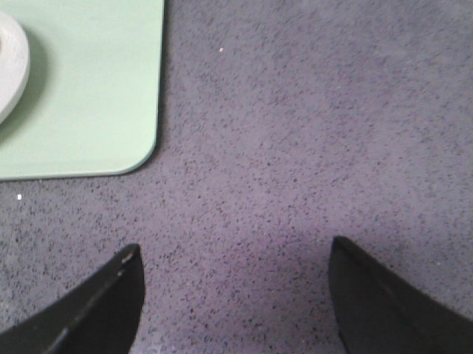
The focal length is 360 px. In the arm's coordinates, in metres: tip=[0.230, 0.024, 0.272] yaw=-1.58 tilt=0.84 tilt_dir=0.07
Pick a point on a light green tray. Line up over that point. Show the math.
Light green tray: at (83, 119)
Going straight down, the gripper lands at: (265, 318)
Error right in the image ~ -0.163 m
Error up in the image ~ 0.177 m
Image right, in the arm's axes = (cos(yaw), sin(yaw)) = (cos(-1.58), sin(-1.58)) = (-0.009, -1.000)
Image up, in the arm's axes = (-sin(yaw), cos(yaw)) = (1.000, -0.009)
Move = error right * image right + error up * image up = -0.163 * (-0.009, -1.000) + 0.177 * (1.000, -0.009) = (0.178, 0.161) m
New position = tip + move = (0.230, 0.024) + (0.178, 0.161) = (0.408, 0.185) m
Distance to move = sqrt(0.178**2 + 0.161**2) = 0.240 m
Lined up already (within 0.02 m)? 0.240 >= 0.02, so no
